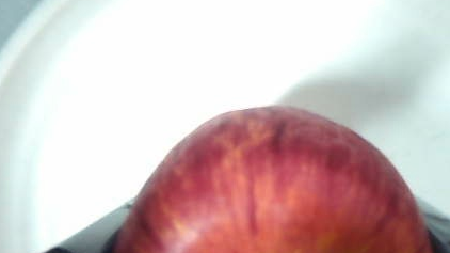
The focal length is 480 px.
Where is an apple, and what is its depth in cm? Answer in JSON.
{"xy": [273, 219], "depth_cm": 8.2}
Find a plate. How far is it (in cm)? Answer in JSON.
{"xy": [344, 15], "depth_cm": 15.3}
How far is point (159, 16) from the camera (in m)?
0.15
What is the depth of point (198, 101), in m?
0.17
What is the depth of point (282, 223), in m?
0.08
